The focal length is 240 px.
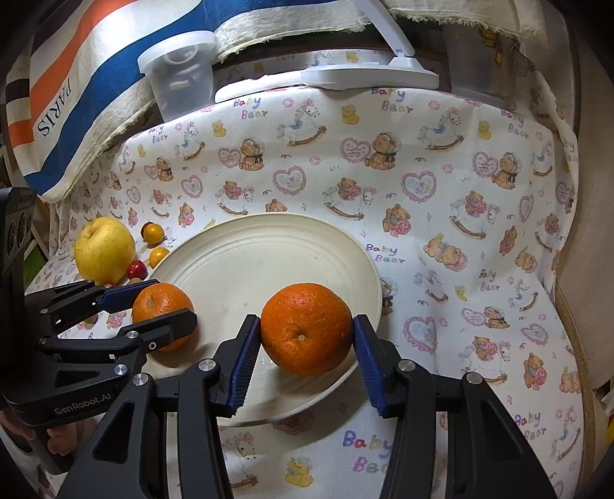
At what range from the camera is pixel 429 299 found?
0.558ft

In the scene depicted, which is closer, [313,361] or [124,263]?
[313,361]

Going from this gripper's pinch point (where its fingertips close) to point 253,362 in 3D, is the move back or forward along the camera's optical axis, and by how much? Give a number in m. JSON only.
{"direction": "back", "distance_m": 0.034}

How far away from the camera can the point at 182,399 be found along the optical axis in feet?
0.18

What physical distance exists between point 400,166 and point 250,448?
0.831 ft

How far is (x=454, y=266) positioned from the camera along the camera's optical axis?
0.21m

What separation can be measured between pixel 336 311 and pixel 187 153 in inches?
9.68

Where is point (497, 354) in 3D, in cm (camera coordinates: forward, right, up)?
(12.8, 15.0, -7.5)

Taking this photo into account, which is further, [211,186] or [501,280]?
[211,186]

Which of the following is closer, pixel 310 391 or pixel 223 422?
pixel 223 422

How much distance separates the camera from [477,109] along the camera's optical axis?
0.14m

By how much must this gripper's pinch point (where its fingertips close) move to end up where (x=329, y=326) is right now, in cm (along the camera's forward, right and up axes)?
(-2.3, 0.9, 0.6)

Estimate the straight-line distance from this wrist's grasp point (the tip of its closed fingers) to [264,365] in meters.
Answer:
0.05

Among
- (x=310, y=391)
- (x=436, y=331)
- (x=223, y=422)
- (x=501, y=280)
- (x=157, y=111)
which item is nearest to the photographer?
(x=223, y=422)

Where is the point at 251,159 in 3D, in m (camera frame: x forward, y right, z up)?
(0.229, -0.059, 0.105)

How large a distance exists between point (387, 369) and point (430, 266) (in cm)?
17.1

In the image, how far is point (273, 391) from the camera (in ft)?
0.41

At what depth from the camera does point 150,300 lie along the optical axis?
0.14 m

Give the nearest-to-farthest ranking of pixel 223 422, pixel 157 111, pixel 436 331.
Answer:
pixel 223 422
pixel 436 331
pixel 157 111

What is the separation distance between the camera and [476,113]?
143mm

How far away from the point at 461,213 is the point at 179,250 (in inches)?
11.09

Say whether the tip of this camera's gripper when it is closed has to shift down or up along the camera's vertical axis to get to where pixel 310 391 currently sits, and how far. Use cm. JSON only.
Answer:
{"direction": "down", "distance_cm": 3.8}

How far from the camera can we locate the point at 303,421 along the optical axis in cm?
11.4

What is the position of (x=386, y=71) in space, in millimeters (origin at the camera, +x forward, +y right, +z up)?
(146, 68, 161)

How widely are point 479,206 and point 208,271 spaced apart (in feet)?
0.89

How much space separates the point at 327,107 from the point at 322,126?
20 mm

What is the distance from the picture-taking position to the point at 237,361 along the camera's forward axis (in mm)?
81
